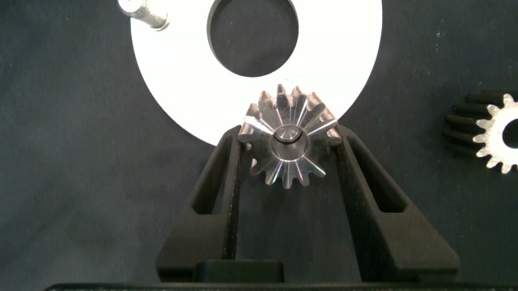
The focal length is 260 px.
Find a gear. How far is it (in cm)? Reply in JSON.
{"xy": [288, 132], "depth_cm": 10.9}
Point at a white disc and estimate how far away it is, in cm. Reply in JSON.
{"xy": [204, 95], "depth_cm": 15.3}
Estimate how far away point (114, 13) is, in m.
0.154
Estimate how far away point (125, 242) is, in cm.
18.6
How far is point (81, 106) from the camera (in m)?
0.167
